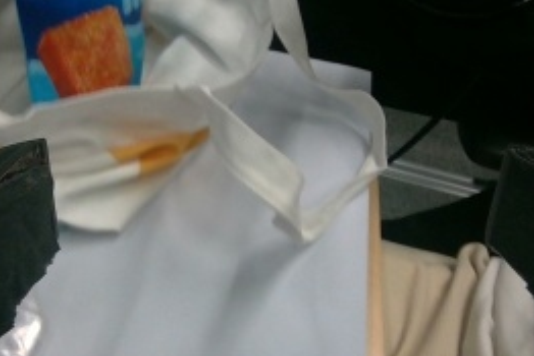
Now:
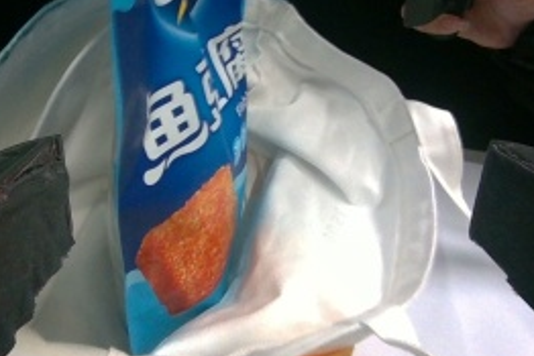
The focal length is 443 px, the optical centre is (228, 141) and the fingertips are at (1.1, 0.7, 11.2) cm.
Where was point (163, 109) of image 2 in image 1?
out of view
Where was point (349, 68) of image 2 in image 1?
out of view
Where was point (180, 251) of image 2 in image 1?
[74, 60]
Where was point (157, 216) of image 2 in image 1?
[52, 20]
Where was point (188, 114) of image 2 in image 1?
out of view
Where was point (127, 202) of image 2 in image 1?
out of view
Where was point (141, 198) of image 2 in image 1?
[38, 2]
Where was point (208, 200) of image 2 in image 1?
[98, 27]
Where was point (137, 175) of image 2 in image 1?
out of view
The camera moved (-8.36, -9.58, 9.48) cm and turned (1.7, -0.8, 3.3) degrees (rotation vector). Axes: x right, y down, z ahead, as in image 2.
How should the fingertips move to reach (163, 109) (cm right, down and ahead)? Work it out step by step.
In image 1: out of view, so can't triangulate
Estimated depth ≈ 18.1 cm
Right of the camera = (x - centre x) × depth / focal length = (163 - 228) × 18.1 / 443 = -2.7 cm
Down from the camera = (y - centre y) × depth / focal length = (109 - 141) × 18.1 / 443 = -1.3 cm
Offset = (right, down, depth) - fingertips = (-2.7, -1.3, 18.1) - (1.1, 0.7, 11.2) = (-3.8, -2.0, 6.9) cm
Between the fingers? no
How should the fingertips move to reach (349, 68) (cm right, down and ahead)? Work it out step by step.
In image 1: out of view, so can't triangulate
Estimated depth ≈ 32.1 cm
Right of the camera = (x - centre x) × depth / focal length = (349 - 228) × 32.1 / 443 = 8.8 cm
Down from the camera = (y - centre y) × depth / focal length = (68 - 141) × 32.1 / 443 = -5.3 cm
Offset = (right, down, depth) - fingertips = (8.8, -5.3, 32.1) - (1.1, 0.7, 11.2) = (7.7, -6.0, 20.9) cm
Between the fingers? no
